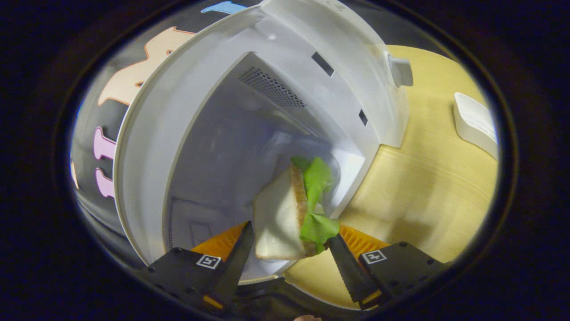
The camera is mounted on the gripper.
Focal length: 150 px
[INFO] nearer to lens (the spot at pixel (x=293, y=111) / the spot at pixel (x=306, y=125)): spot at pixel (x=293, y=111)
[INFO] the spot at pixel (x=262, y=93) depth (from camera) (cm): 12.2
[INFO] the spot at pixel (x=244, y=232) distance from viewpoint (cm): 11.4
